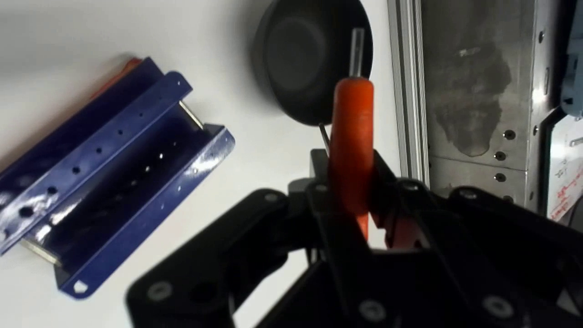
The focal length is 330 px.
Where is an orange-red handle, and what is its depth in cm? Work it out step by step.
Location: (351, 164)
Opposite edges: (329, 155), (373, 158)
Apparent span = √((373 − 329)² + (158 − 155)²) = 44 px
Real span ≈ 1.9 cm
Distance from the camera = focal length × real span / apparent span = 330 × 1.9 / 44 = 14.2 cm
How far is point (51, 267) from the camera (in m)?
0.317
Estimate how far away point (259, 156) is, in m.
0.448
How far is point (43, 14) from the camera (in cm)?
29.0
